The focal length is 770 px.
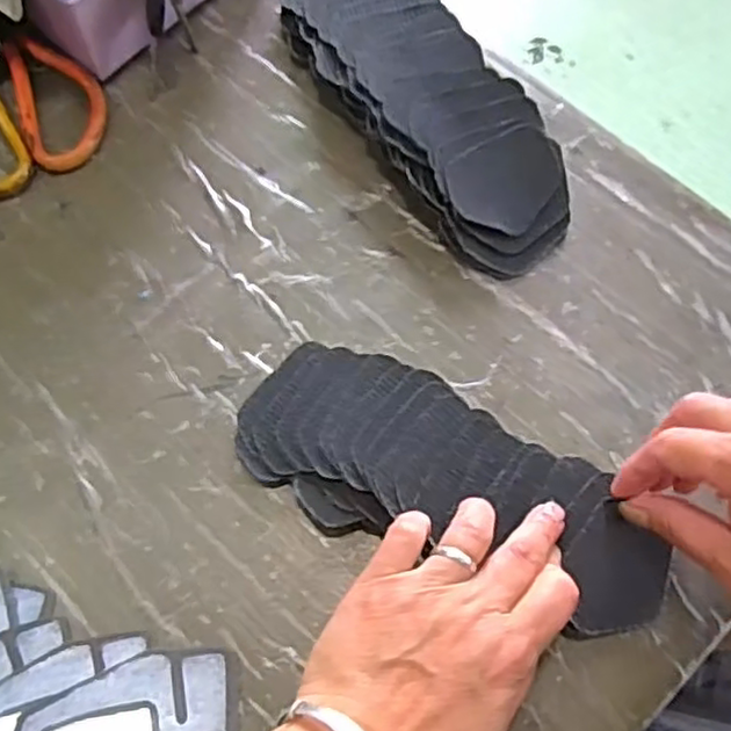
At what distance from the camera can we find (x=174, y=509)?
384 mm

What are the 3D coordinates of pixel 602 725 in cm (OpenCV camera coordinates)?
(10.7, 16.4, 34.7)

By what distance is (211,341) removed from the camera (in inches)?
16.67

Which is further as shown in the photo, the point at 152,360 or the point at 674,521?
the point at 152,360

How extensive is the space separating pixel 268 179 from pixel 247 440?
16.7 centimetres

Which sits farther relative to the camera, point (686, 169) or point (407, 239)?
point (686, 169)

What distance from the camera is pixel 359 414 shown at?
15.42 inches

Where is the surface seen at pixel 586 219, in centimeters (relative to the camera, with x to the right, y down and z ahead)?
(12.3, -8.0, 45.8)

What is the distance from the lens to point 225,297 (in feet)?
1.428

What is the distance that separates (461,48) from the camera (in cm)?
47.0

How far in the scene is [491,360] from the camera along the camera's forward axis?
42.3 centimetres

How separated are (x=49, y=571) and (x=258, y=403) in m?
0.136

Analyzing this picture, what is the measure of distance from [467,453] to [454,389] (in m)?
0.038

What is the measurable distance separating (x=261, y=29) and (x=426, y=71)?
121 mm

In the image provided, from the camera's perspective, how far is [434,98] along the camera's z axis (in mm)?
452

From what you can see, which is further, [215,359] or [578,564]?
[215,359]

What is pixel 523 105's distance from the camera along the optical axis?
17.90 inches

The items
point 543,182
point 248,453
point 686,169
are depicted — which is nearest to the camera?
point 248,453

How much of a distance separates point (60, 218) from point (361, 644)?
0.310 m

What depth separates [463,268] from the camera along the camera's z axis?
44.4cm

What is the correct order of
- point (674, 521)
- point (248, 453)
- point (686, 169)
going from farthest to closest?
point (686, 169)
point (248, 453)
point (674, 521)

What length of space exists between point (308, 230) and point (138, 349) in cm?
11.9

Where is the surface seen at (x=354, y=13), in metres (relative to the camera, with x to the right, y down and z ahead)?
(-0.008, -0.207, 0.481)
